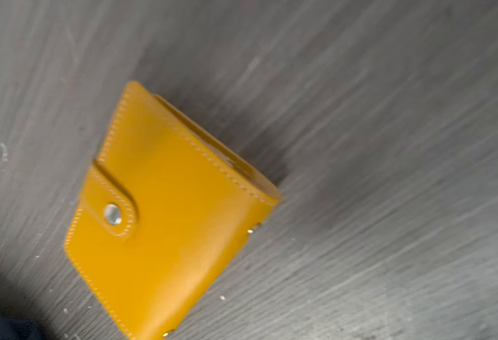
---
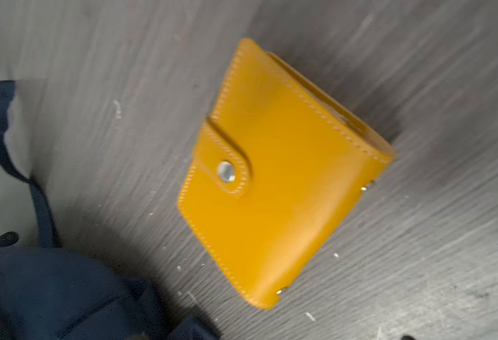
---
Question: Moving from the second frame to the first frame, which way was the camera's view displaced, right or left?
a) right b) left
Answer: a

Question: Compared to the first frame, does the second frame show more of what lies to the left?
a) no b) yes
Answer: b

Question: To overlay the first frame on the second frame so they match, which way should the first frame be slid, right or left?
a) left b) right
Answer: b

